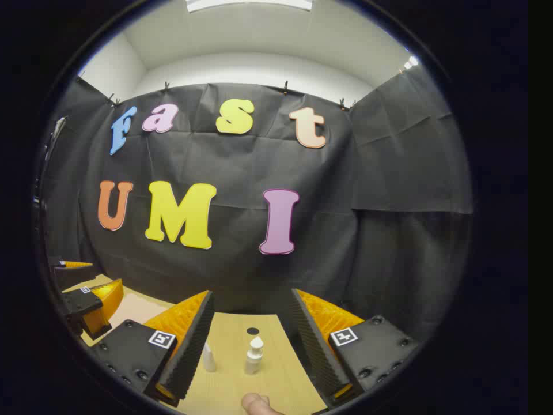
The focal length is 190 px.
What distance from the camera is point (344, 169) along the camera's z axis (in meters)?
0.943

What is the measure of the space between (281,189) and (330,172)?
10.87 inches

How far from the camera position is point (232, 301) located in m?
0.787

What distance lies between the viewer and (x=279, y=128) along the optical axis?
2.874ft

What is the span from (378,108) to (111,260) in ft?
5.841

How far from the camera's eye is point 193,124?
31.43 inches

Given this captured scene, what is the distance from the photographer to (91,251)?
2.296 feet

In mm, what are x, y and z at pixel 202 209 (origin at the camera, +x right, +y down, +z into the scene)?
(-320, 5, 781)

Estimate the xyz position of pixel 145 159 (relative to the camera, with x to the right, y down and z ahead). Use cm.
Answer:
(-64.8, -30.1, 76.8)

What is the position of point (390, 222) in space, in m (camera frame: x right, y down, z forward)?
(0.550, 0.063, 0.790)

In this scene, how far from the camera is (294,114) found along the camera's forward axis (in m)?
0.892

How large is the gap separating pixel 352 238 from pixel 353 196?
251 millimetres

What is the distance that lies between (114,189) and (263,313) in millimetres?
1090

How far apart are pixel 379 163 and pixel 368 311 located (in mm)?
855

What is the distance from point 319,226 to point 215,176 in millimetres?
544

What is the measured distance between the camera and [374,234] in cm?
86.8

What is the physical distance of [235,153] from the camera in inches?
32.59

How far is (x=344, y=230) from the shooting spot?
90.7 centimetres
